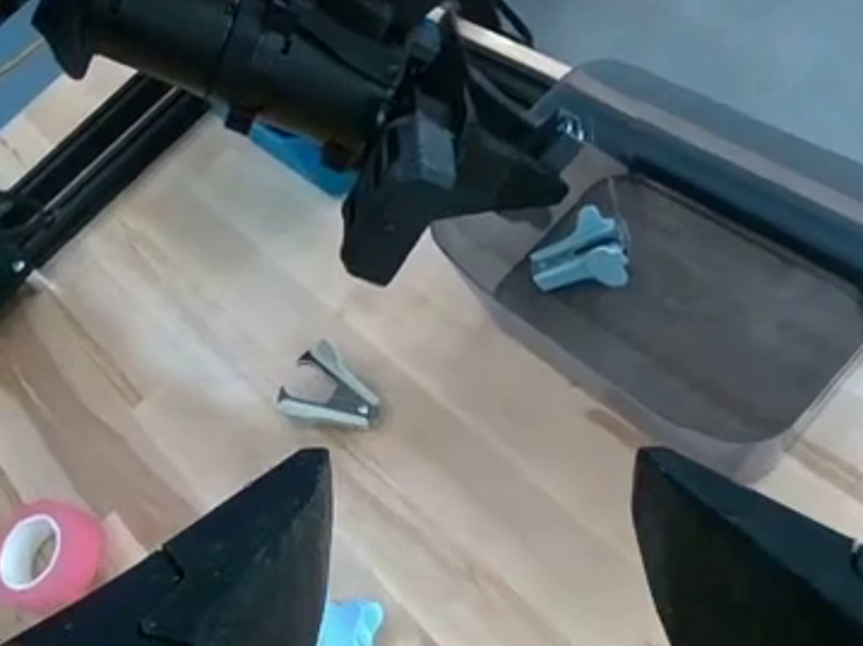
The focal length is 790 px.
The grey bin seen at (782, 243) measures 18 cm across.
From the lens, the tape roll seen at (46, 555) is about 46 cm away.
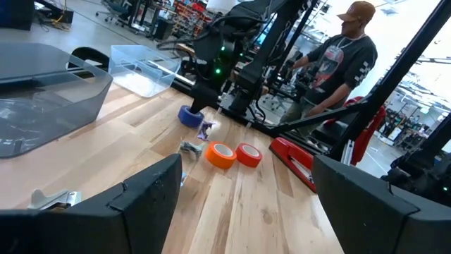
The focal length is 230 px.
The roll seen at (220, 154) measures 6 cm across.
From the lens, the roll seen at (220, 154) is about 46 cm away.
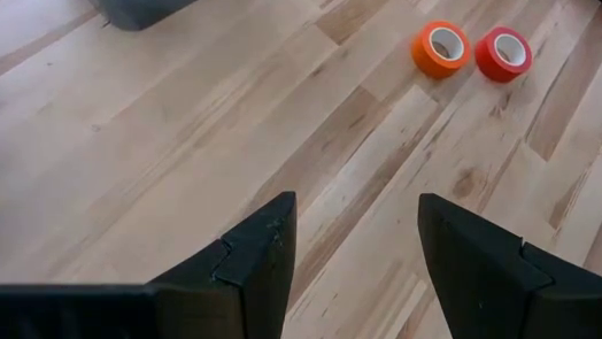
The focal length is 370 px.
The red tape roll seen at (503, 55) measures 7 cm across.
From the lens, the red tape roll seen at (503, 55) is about 45 cm away.
